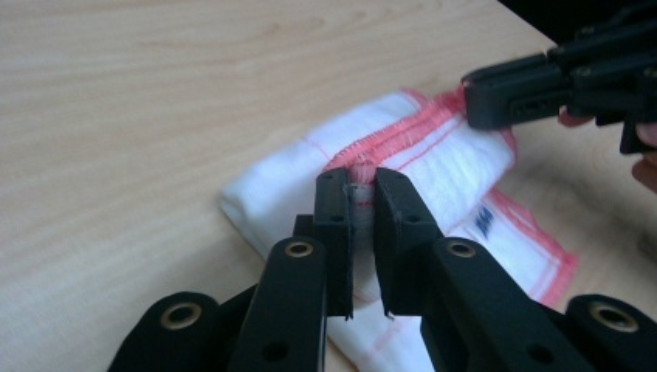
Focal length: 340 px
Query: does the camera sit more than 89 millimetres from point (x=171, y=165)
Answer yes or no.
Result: Yes.
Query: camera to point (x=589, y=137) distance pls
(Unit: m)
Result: 0.284 metres.
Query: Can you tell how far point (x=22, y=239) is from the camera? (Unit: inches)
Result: 5.0 inches.
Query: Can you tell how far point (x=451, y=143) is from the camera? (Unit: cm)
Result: 15.9 centimetres.
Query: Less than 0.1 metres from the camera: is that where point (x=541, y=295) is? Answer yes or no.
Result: No.
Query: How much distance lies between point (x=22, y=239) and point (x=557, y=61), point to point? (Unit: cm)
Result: 25.4 centimetres.
